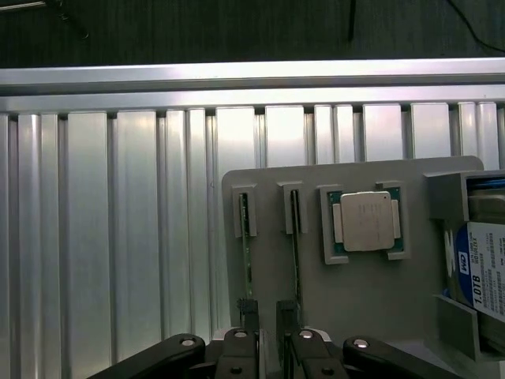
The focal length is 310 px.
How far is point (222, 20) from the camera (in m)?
1.114
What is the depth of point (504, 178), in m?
0.202
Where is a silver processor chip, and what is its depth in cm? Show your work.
Pixel: (367, 211)
Edges: (365, 192), (370, 250)
Apparent size = √((370 - 365)² + (250 - 192)²) = 58 px
Real size ≈ 4.3 cm
Distance from the camera = focal length · real size / apparent size = 310 · 4.3 / 58 = 23.0 cm
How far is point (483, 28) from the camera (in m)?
1.156
